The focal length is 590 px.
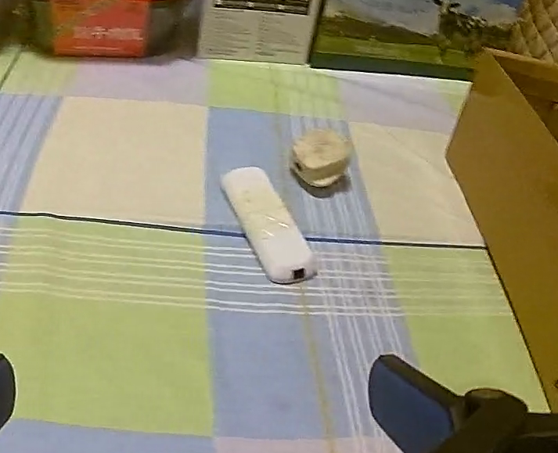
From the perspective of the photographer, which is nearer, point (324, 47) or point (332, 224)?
point (332, 224)

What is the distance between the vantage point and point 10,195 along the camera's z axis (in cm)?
42.9

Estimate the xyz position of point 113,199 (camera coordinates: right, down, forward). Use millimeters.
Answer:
(-131, -22, 452)

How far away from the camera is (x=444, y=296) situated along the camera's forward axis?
1.474ft

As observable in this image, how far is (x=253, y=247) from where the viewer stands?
44.1 centimetres

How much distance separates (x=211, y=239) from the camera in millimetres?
442

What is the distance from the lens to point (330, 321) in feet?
1.34

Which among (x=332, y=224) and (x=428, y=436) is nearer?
(x=428, y=436)

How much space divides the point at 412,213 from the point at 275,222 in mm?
139

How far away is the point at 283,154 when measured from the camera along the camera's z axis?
53.9 cm

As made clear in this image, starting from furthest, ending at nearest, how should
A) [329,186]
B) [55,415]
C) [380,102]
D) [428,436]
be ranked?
1. [380,102]
2. [329,186]
3. [55,415]
4. [428,436]

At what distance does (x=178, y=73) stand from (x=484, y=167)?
0.33 metres

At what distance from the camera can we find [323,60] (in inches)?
26.25

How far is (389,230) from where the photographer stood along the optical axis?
49.2 cm

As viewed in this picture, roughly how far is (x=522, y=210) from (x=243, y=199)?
22.6 cm

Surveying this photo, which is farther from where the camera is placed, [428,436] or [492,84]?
[492,84]

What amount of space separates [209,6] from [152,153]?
0.20 m

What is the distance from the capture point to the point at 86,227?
42.3 cm

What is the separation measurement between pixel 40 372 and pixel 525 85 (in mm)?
496

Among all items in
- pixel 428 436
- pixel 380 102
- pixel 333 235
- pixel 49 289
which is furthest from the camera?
pixel 380 102

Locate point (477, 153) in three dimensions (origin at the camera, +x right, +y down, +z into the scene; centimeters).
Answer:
(18.6, -6.6, 52.2)

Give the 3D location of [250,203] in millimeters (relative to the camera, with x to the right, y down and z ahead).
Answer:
(-22, -18, 457)

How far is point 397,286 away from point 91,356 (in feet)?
0.77
